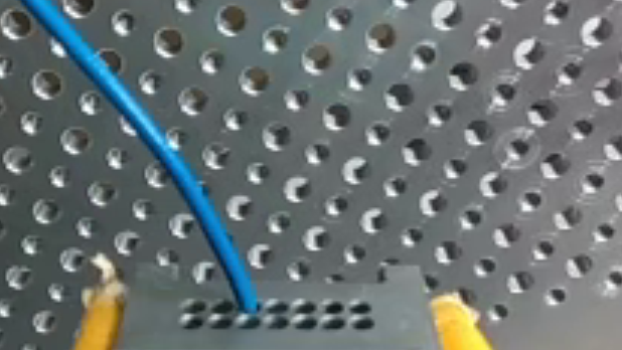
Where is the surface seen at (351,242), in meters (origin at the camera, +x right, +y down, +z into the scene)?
(0.014, 0.023, 0.305)

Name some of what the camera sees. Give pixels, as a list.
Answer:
- connector (273, 333)

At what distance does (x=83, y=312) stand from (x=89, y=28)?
4.08 inches

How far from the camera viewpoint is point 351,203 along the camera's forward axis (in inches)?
11.74

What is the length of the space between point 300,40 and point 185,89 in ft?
0.125

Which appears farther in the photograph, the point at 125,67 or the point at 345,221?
the point at 345,221

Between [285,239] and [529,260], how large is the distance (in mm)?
83

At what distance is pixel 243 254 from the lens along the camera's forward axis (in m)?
0.305

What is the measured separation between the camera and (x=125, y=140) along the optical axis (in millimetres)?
284

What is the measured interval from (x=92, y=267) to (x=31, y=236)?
22mm

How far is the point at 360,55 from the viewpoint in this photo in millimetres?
274

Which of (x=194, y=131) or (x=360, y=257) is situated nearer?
(x=194, y=131)

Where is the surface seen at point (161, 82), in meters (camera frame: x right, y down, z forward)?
(-0.046, -0.028, 0.276)

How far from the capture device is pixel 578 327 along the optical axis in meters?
0.326

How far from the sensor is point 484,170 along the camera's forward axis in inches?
11.60

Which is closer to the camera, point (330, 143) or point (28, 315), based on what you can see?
point (330, 143)

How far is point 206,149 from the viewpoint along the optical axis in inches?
11.27

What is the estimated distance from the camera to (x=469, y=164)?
0.293m
